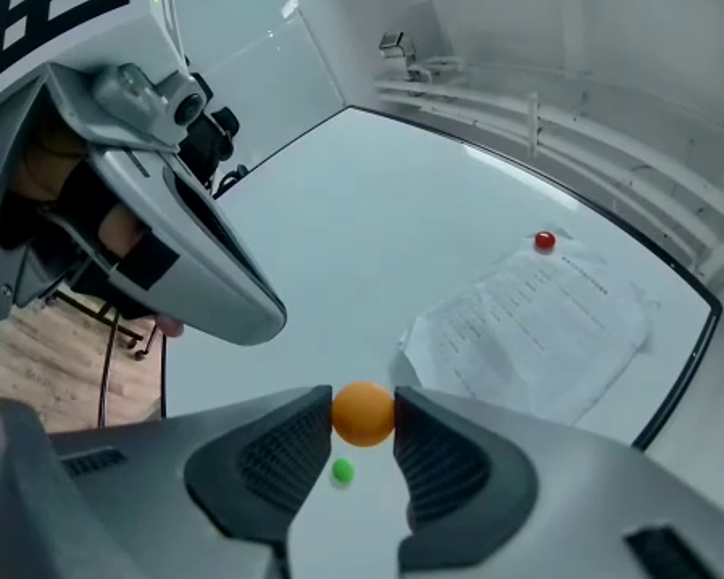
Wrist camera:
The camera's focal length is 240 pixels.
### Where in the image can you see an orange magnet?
(363,413)

